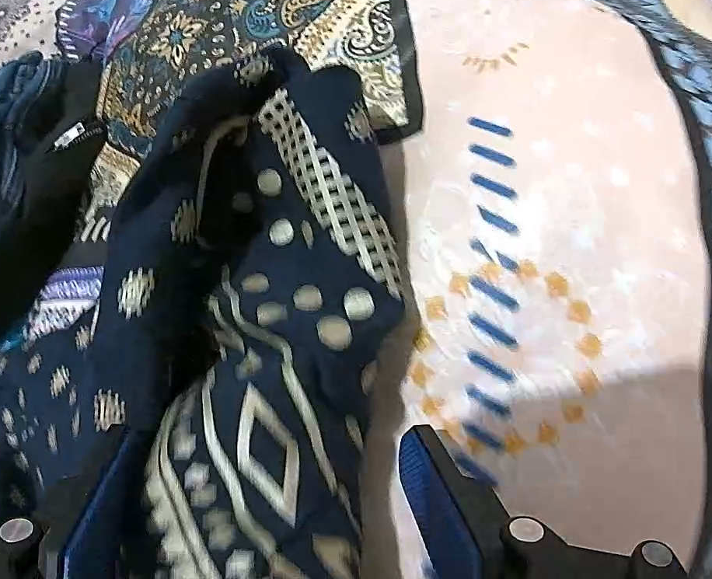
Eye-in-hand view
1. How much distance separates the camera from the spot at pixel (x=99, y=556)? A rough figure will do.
That's 7 cm.
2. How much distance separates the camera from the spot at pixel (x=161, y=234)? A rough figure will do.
That's 12 cm.
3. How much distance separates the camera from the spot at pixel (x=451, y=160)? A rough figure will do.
That's 14 cm.
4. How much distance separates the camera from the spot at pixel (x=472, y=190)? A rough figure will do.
That's 14 cm.
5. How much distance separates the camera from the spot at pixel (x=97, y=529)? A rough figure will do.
That's 7 cm.
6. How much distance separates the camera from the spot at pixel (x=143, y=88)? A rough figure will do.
That's 23 cm.
